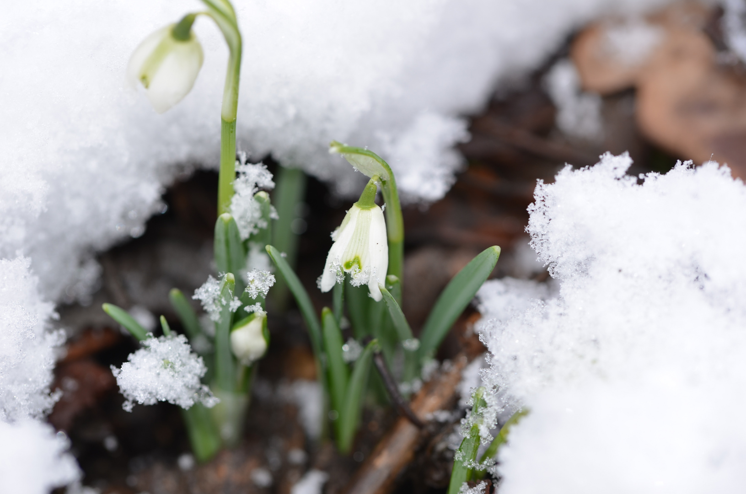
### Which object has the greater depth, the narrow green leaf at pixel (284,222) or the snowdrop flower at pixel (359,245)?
The narrow green leaf is more distant.

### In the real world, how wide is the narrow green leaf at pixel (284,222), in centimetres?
0.5 centimetres

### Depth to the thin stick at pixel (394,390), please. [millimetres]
Looks like 154 millimetres.

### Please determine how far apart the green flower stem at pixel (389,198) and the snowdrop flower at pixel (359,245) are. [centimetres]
That's roughly 1.4 centimetres.

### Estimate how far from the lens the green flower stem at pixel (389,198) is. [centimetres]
Roughly 14.0 centimetres.

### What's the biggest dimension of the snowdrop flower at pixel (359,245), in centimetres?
2.0 centimetres, roughly.

